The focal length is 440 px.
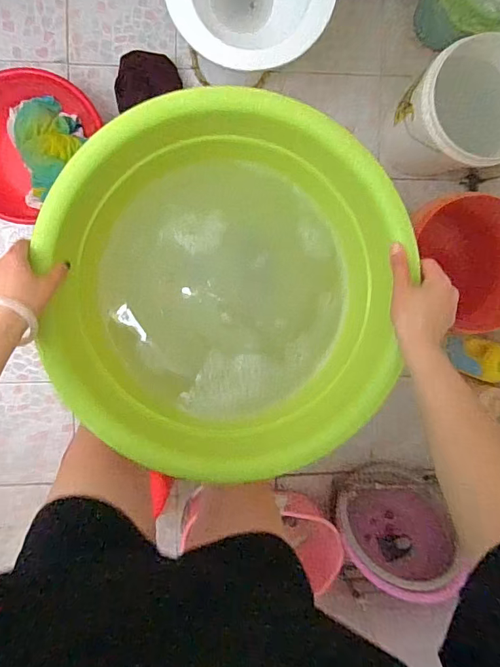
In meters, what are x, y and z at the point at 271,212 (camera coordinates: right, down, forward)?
(0.032, -0.190, 0.661)

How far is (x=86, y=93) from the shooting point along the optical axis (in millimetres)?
1075

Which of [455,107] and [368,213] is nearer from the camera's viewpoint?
[368,213]

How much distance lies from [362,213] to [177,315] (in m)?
0.307

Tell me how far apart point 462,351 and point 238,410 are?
2.986 feet

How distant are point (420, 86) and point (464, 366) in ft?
2.573

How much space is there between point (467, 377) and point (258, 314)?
91.9 centimetres

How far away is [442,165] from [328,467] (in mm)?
997

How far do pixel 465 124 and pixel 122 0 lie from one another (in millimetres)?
1002

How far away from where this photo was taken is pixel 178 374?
0.663 meters

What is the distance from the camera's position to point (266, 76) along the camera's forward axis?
1.165 m

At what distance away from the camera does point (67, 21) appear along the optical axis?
1.068 metres

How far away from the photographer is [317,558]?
1.392 m

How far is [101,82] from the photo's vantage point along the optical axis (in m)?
1.104

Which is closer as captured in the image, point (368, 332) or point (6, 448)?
point (368, 332)

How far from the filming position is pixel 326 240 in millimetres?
671

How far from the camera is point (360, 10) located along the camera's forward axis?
112.3cm

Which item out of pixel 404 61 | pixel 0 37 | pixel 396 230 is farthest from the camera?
pixel 404 61

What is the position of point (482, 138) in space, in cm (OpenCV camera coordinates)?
(61.4, -52.3, 114.5)

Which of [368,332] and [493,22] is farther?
[493,22]

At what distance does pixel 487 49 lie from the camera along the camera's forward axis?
107.6 centimetres

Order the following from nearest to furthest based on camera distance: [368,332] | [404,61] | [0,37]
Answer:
[368,332] → [0,37] → [404,61]

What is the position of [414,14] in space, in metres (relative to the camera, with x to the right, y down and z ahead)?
(0.454, -0.886, 1.141)
